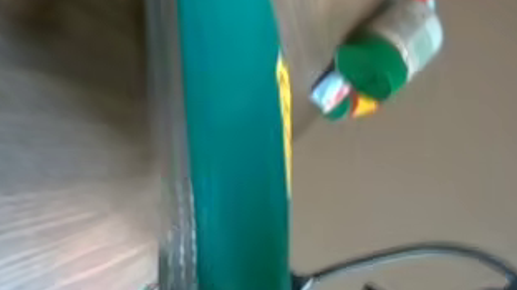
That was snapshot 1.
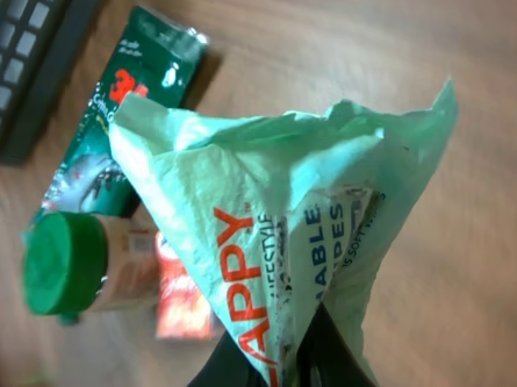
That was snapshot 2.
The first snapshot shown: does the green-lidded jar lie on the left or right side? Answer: Right.
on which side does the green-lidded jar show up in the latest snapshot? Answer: Left.
